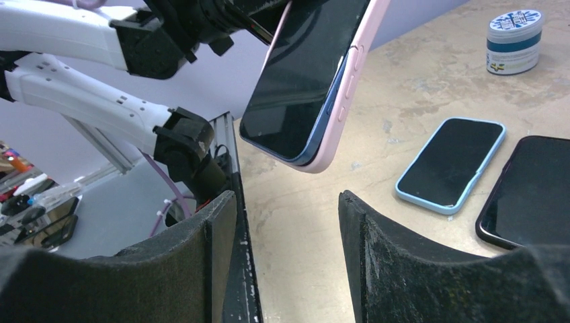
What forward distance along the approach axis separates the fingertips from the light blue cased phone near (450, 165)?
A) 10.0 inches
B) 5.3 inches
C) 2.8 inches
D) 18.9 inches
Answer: B)
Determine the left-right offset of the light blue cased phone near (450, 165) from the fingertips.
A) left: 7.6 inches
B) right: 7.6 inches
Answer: B)
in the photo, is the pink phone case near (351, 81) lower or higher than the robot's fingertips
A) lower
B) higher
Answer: B)
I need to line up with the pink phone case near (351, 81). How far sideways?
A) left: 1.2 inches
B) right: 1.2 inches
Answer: B)
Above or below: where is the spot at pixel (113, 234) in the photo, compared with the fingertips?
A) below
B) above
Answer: A)
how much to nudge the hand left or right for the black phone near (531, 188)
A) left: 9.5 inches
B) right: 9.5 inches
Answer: B)
